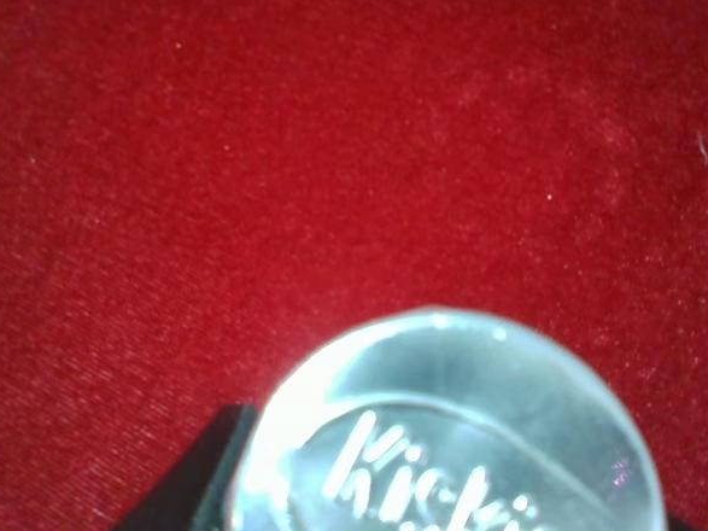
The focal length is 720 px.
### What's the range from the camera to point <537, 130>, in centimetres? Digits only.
14.5

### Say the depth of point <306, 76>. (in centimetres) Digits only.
14.7

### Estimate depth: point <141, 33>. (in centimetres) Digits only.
14.9

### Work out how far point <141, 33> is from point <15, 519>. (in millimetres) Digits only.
95

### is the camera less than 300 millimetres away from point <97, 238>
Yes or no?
Yes.

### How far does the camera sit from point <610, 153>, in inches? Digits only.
5.7

